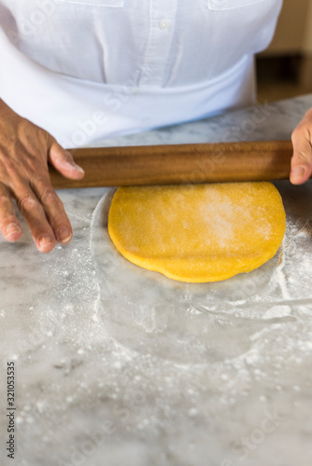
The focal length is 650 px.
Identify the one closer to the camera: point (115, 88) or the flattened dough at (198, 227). the flattened dough at (198, 227)
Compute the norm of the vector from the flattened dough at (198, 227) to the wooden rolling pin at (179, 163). 90 millimeters
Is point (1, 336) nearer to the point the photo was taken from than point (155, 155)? yes
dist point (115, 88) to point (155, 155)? 162 millimeters
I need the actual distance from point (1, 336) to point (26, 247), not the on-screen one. 129 millimeters
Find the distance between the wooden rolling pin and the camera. 792 millimeters
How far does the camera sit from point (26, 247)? 770 millimeters
